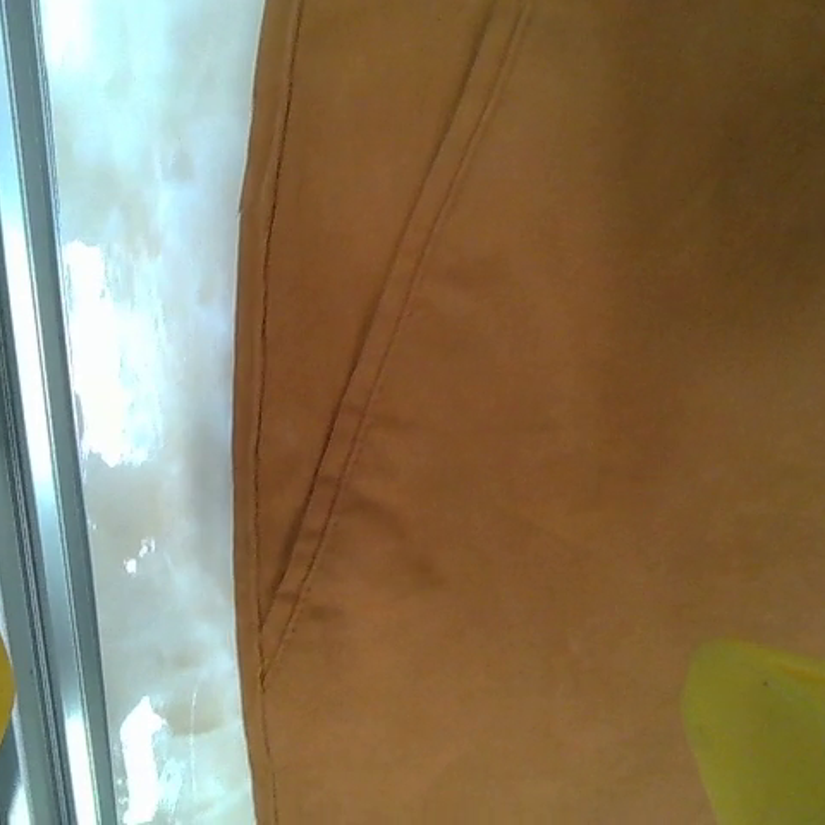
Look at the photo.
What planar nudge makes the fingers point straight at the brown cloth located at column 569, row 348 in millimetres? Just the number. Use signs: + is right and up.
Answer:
[52, 17]
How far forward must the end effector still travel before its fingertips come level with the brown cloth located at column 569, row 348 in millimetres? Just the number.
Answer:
82
